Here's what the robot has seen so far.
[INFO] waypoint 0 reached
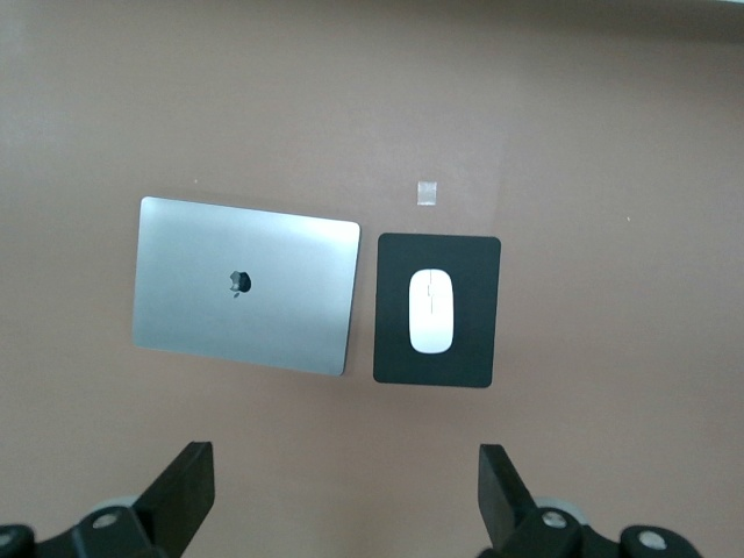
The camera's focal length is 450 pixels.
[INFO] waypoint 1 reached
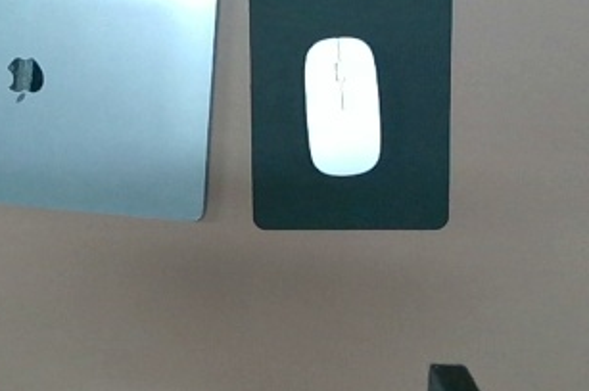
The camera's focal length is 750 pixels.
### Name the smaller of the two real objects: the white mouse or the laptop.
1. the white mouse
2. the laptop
1

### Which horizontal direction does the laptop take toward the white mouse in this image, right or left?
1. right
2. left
1

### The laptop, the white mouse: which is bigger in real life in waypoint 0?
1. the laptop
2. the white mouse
1

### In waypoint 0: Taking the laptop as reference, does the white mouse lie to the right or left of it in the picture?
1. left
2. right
2

